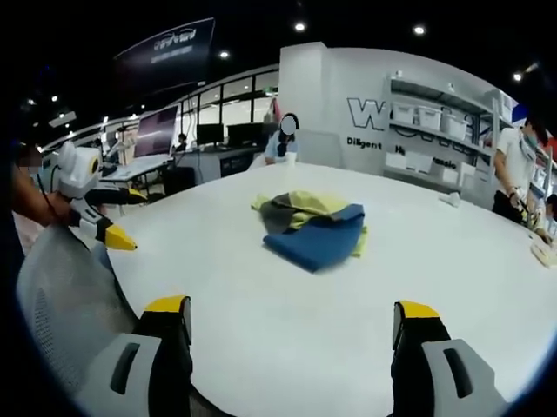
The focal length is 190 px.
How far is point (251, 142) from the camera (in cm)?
278.7
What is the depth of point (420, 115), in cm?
143.0
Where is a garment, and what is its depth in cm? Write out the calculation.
Location: (316, 230)
Opposite edges: (264, 236), (362, 224)
Span in pixels = √((362 - 264)² + (236 - 224)²) = 99 px
Physical span ≈ 19.7 cm
Distance from the camera = focal length · physical span / span in pixels = 190 · 19.7 / 99 = 37.8 cm
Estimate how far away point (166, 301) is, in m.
0.081
